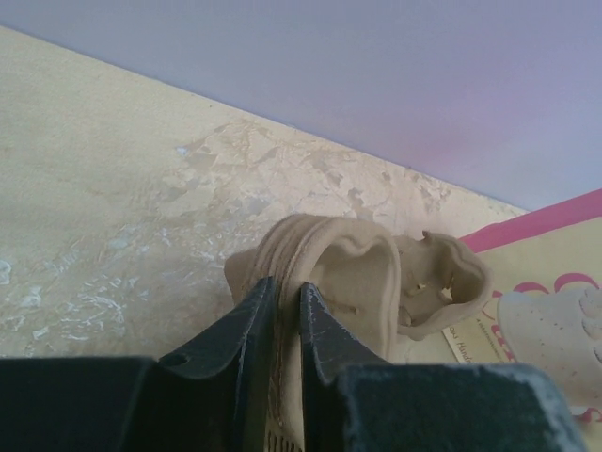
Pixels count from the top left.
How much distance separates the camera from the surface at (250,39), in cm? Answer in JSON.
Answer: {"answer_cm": 27.9}
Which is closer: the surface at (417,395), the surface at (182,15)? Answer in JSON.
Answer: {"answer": "surface at (417,395)"}
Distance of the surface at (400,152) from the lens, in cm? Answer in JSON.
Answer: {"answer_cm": 43.4}
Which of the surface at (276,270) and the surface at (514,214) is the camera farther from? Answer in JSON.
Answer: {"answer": "surface at (514,214)"}
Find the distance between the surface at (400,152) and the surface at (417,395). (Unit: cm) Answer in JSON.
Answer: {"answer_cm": 42.8}
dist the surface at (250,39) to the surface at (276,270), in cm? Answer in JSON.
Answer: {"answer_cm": 21.1}
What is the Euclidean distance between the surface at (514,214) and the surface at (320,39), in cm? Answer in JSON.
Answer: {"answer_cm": 47.1}
